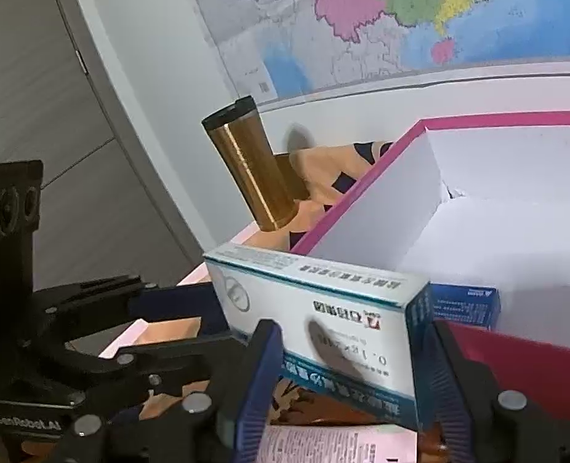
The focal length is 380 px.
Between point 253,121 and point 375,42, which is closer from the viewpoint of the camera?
point 375,42

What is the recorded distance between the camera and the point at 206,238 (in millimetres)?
1556

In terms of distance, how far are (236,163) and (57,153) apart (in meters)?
1.04

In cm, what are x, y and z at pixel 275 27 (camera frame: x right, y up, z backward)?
(-2.7, 33.0, -55.5)

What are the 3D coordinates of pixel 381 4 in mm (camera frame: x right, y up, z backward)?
(106, 276, -388)

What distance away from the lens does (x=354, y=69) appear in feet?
1.61

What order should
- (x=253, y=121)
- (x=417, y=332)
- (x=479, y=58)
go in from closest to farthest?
(x=417, y=332) < (x=479, y=58) < (x=253, y=121)

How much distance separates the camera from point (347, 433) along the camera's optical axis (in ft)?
0.72

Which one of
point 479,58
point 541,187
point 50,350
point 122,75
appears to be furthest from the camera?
point 122,75

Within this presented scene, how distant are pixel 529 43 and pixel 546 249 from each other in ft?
0.68

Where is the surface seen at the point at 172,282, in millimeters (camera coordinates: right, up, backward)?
(-471, -208, -1522)

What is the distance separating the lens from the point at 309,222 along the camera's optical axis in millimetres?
550

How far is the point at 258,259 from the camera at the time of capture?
0.540ft

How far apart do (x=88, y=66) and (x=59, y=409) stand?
4.793 ft

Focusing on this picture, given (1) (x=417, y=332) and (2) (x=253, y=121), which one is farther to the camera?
(2) (x=253, y=121)

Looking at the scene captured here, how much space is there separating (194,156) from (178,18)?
48.1cm

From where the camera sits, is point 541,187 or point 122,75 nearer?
point 541,187

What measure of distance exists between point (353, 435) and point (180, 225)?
1391mm

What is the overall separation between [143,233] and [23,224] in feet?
4.37

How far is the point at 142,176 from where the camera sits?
4.591ft

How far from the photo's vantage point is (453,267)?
0.33m

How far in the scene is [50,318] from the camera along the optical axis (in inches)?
6.65

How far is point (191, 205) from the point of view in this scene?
1496mm
